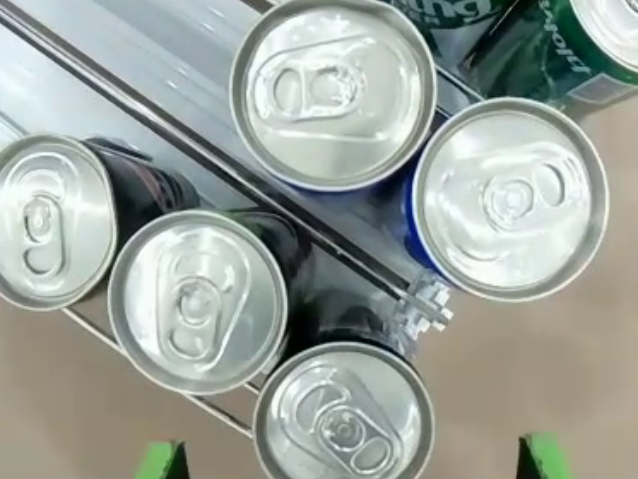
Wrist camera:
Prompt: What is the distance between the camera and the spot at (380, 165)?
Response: approx. 15 cm

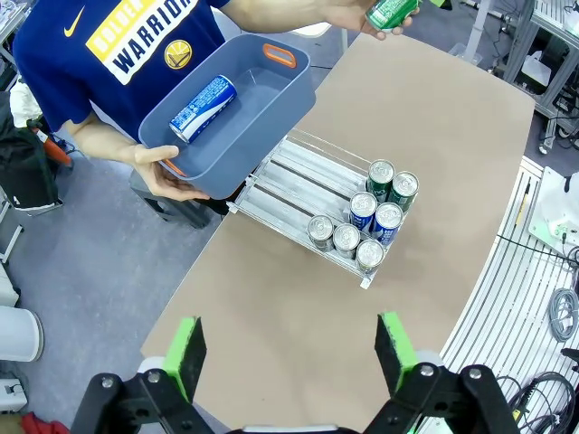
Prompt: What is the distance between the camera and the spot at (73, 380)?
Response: approx. 155 cm

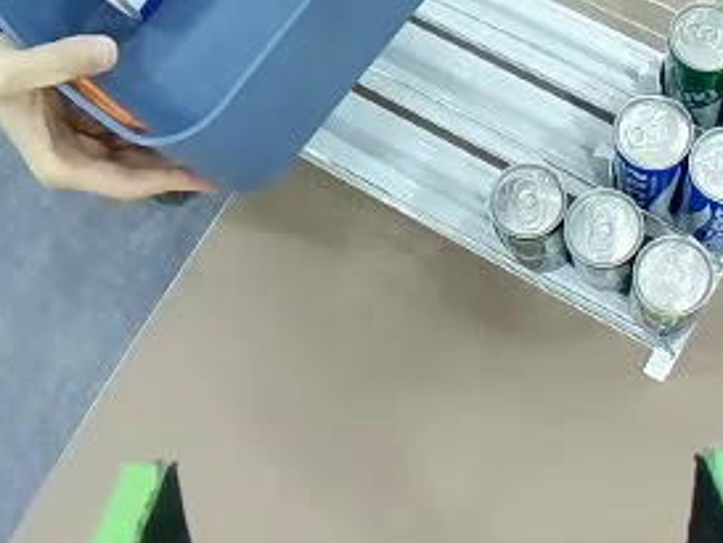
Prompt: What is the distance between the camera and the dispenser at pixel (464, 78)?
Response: approx. 76 cm

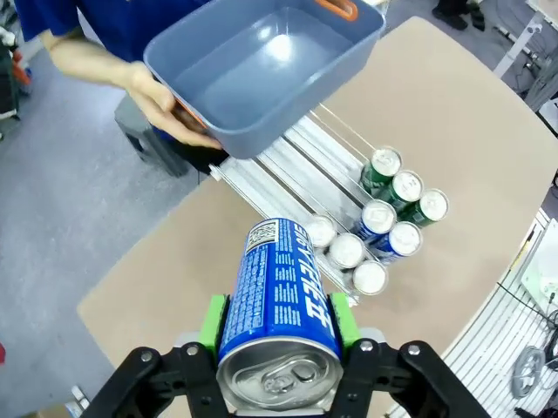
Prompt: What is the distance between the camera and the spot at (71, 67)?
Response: approx. 40 cm

